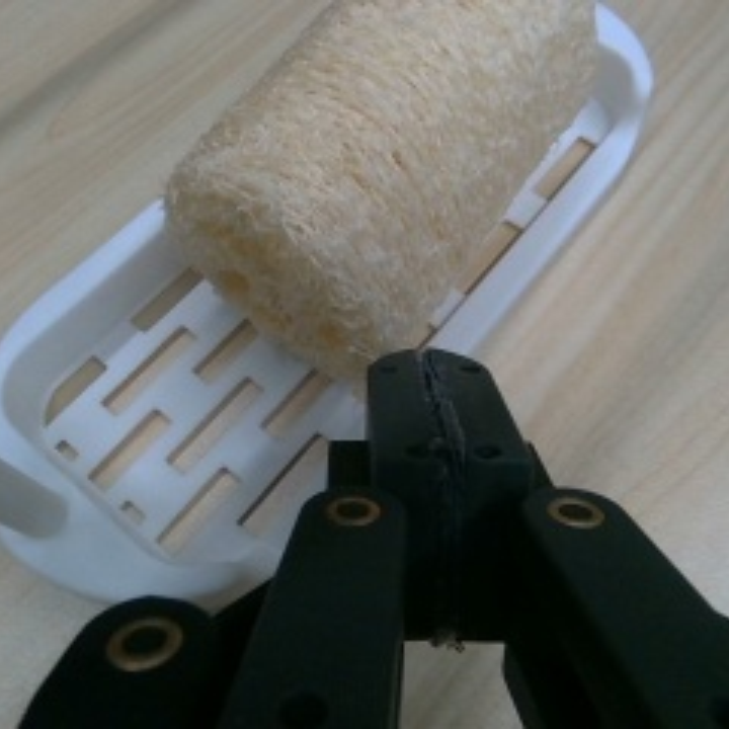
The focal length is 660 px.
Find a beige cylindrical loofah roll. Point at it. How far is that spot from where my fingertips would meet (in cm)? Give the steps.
Where the fingertips would meet: pixel (420, 408), depth ≈ 11.4 cm
Beige cylindrical loofah roll: pixel (347, 180), depth ≈ 9.6 cm
Ahead = object depth - fingertip depth = 9.6 - 11.4 = -1.8 cm
Right of the fingertips ≈ -1.2 cm
Down from the fingertips ≈ -3.4 cm
Total distance = sqrt(ahead^2 + right^2 + down^2) = sqrt((-1.8)^2 + (-1.2)^2 + (-3.4)^2) = 4.0 cm
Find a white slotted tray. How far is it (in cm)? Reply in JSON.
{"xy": [162, 417], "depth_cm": 12.7}
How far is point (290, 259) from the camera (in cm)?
9.6
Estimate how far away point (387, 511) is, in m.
0.071
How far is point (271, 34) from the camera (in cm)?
17.5
